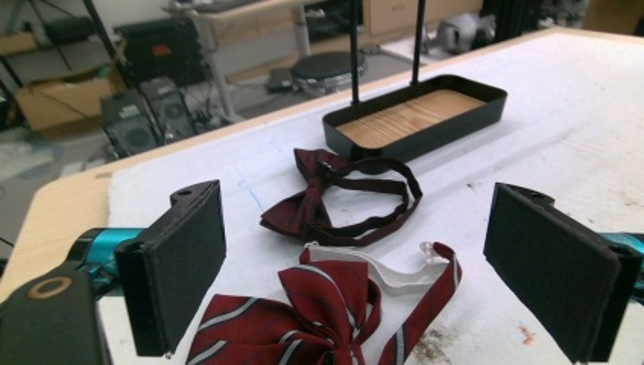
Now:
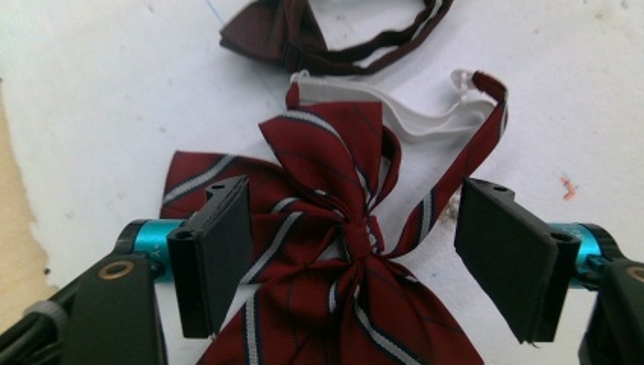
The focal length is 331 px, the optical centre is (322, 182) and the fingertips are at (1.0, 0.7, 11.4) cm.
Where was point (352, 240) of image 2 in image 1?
[339, 361]
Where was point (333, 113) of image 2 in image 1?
[331, 267]
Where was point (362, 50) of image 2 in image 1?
[356, 229]
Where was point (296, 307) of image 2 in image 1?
out of view
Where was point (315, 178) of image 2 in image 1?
[314, 313]
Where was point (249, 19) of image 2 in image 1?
[282, 209]
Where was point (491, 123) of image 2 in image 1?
[446, 276]
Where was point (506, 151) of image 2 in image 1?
[470, 302]
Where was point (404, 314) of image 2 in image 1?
out of view
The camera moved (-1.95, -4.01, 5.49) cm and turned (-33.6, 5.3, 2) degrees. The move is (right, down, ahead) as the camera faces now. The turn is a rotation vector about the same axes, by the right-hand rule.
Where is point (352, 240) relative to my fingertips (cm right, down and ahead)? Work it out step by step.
In image 1: (339, 361)
Lens distortion: small
Without the rotation = (339, 361) rotated by (33.6, -5.3, -2) degrees = (310, 152)
Shift in y = 152 - 240 = -88 px
Pixels from centre = 152 - 182 = -30 px
Depth = (focal length * move down - pixels from centre * move ahead) / shift = (331 * (-4.01) - (-30) * 5.49) / (-88) = (-1327.31 - (-164.7)) / (-88) = -1162.61 / (-88) = 13.2 cm
Right of the camera = (x - centre x) * depth / focal length = (352 - 322) * 13.2 / 331 = 1.2 cm
Down from the camera = (y - centre y) * depth / focal length = (240 - 182) * 13.2 / 331 = 2.3 cm
Offset = (right, down, depth) - fingertips = (1.2, 2.3, 13.2) - (1.0, 0.7, 11.4) = (0.2, 1.6, 1.8) cm
Would closing now pinch that exact spot? no
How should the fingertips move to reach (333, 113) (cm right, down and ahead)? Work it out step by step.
In image 1: (331, 267)
Lens distortion: small
Without the rotation = (331, 267) rotated by (33.6, -5.3, -2) degrees = (299, 67)
Shift in y = 67 - 113 = -46 px
Pixels from centre = 67 - 182 = -115 px
Depth = (focal length * move down - pixels from centre * move ahead) / shift = (331 * (-4.01) - (-115) * 5.49) / (-46) = (-1327.31 - (-631.35)) / (-46) = -695.96 / (-46) = 15.1 cm
Right of the camera = (x - centre x) * depth / focal length = (333 - 322) * 15.1 / 331 = 0.5 cm
Down from the camera = (y - centre y) * depth / focal length = (113 - 182) * 15.1 / 331 = -3.1 cm
Offset = (right, down, depth) - fingertips = (0.5, -3.1, 15.1) - (1.0, 0.7, 11.4) = (-0.5, -3.8, 3.7) cm
Would closing now pinch that exact spot? no
